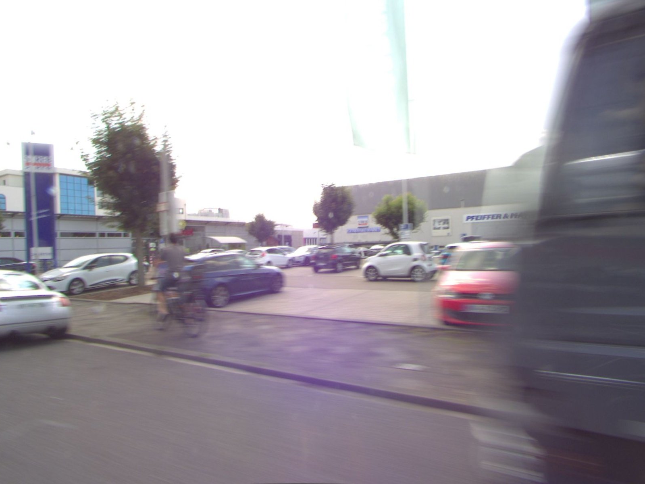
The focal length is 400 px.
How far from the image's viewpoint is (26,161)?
15.7 meters

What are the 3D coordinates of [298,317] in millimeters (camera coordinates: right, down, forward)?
(-493, 1490, 8106)

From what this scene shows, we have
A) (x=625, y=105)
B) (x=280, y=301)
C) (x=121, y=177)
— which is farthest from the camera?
(x=121, y=177)

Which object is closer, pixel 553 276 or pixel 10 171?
pixel 553 276

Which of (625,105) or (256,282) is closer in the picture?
(625,105)

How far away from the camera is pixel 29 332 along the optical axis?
6703mm

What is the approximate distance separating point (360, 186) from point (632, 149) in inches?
2613

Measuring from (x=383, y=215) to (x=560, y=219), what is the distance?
40.9 meters

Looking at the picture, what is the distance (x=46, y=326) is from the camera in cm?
687

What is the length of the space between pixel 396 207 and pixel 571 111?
39.8 metres

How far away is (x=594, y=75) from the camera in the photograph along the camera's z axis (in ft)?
5.48

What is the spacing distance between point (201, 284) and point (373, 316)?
369 centimetres

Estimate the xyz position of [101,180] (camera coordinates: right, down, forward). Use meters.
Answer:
(-8.07, -2.14, 13.99)

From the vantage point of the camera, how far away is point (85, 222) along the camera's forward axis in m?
38.1

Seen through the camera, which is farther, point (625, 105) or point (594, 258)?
point (625, 105)

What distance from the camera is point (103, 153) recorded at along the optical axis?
514 inches

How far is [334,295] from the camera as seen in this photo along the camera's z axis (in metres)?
11.8

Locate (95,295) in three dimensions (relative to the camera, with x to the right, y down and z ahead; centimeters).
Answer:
(-829, 188, 1393)

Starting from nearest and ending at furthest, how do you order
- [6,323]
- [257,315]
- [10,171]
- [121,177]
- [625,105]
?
[625,105], [6,323], [257,315], [121,177], [10,171]

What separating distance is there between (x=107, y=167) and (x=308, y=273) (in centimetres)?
1196

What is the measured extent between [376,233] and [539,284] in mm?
66510

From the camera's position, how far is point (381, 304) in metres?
10.1

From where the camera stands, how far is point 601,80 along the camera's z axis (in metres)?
1.67
